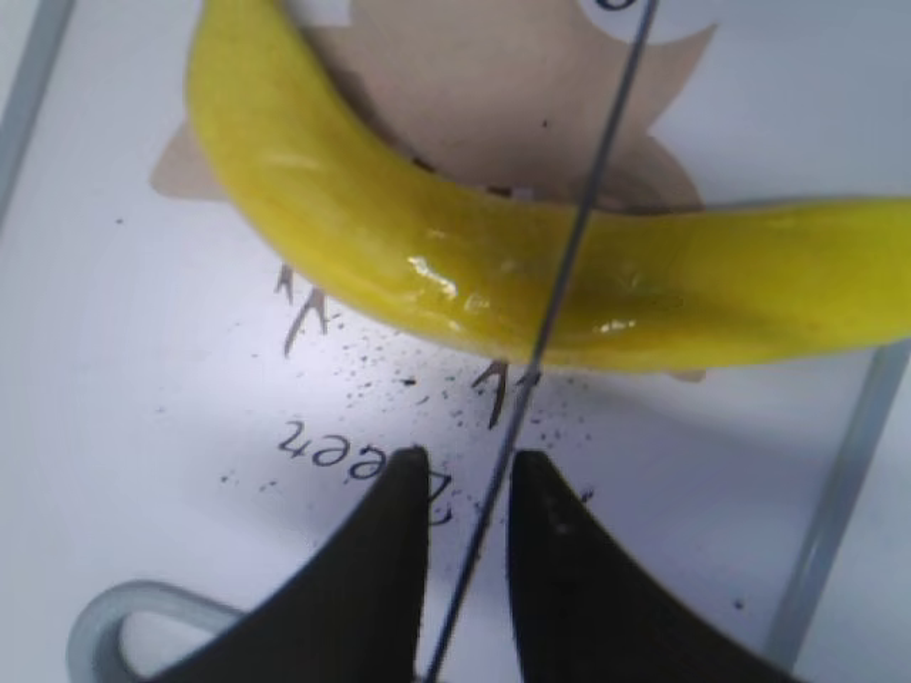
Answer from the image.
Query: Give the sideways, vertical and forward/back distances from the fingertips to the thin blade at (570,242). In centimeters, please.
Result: right: 1.9 cm, then up: 3.9 cm, then forward: 3.3 cm
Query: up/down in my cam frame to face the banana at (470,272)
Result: up
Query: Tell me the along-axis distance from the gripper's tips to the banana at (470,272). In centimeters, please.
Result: 2.9 cm
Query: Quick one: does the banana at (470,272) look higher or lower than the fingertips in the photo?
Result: higher
